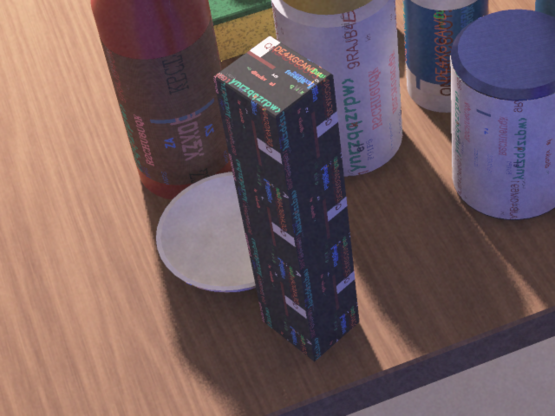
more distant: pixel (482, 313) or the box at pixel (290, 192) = pixel (482, 313)
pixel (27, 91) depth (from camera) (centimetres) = 90.8
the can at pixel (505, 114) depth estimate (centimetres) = 71.2
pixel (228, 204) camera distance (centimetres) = 80.6
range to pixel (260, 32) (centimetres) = 89.7
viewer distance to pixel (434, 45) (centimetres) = 80.7
